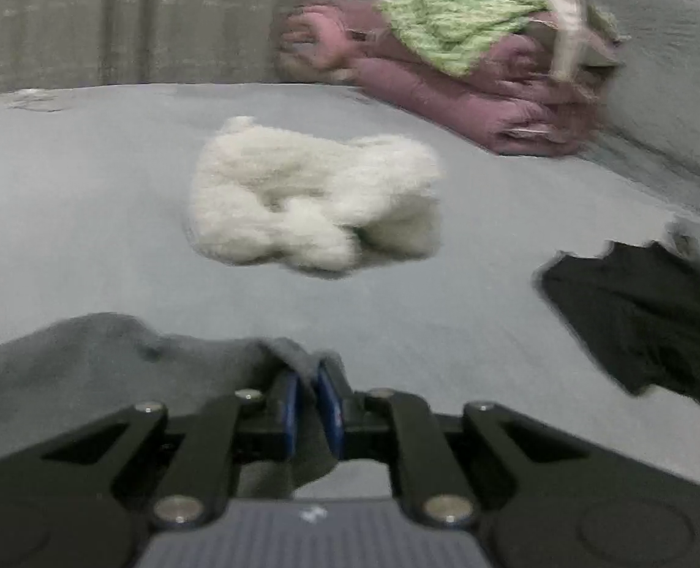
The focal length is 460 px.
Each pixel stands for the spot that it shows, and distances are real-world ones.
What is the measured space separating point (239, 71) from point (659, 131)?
6.358 feet

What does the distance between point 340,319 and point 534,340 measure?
0.190 meters

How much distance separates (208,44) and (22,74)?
37.32 inches

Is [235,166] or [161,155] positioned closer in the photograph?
[235,166]

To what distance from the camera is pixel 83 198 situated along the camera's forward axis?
49.3 cm

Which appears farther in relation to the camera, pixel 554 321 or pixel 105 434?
pixel 554 321

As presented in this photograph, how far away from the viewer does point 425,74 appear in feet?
3.731

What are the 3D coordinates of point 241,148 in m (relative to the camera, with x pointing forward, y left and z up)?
(0.487, 0.120, 0.152)

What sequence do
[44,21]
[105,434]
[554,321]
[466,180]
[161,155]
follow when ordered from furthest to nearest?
[44,21] > [466,180] > [161,155] > [554,321] > [105,434]

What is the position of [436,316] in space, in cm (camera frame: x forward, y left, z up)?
(41.9, -8.1, -3.1)

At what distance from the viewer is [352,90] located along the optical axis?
4.649 ft

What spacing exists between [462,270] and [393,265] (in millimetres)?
84

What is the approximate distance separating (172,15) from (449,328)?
6.958 ft

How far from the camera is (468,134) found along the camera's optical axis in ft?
3.465

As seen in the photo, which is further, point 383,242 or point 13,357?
point 383,242

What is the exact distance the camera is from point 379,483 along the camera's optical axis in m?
0.236

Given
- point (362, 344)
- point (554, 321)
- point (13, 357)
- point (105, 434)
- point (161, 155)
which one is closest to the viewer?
point (105, 434)

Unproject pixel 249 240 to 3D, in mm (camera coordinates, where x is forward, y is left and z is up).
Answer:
(431, 96, 41)

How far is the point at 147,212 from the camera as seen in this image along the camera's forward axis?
48.8cm

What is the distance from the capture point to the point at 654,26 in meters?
1.001

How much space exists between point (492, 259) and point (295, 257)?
25.4cm

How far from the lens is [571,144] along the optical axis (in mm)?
1171

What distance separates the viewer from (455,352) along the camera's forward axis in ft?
1.248
